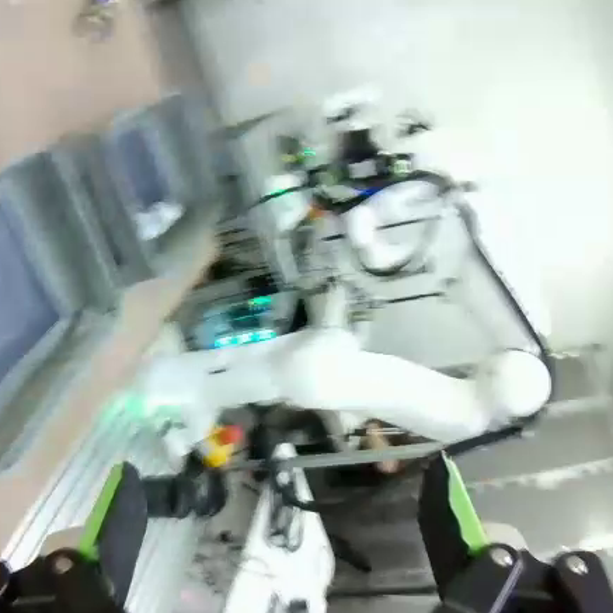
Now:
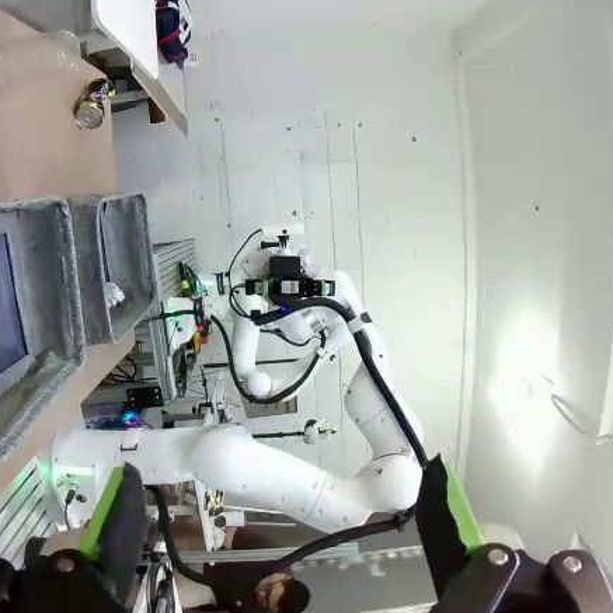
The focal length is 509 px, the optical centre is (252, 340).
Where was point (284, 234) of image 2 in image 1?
[347, 106]
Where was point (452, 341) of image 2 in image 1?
[584, 182]
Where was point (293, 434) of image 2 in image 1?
[433, 295]
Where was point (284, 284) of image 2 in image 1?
[353, 167]
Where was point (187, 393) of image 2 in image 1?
[308, 271]
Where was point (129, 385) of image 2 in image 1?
[247, 273]
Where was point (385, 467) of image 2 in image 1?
[498, 369]
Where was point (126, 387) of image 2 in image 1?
[244, 277]
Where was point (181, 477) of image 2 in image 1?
[277, 395]
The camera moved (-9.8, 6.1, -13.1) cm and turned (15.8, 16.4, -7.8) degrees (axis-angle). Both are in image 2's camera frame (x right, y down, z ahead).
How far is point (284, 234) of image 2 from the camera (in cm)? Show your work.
In image 1: (347, 106)
Lens distortion: too large to triangulate
Depth ≈ 90.7 cm
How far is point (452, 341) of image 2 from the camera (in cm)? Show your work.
In image 1: (584, 182)
Lens distortion: too large to triangulate
Depth ≈ 365.3 cm
